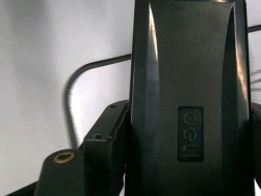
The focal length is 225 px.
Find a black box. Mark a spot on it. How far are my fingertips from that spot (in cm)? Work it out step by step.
Where the fingertips would meet: pixel (180, 113), depth ≈ 11.2 cm
Black box: pixel (190, 104), depth ≈ 7.9 cm
Forward = object depth − fingertip depth = 7.9 − 11.2 = -3.3 cm
Right of the fingertips ≈ 0.1 cm
Down from the fingertips ≈ -0.5 cm
Distance = √(forward² + right² + down²) = √((-3.3)² + 0.1² + (-0.5)²) = 3.3 cm
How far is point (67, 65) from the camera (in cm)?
12.5
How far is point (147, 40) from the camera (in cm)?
8.3
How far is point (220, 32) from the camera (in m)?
0.083
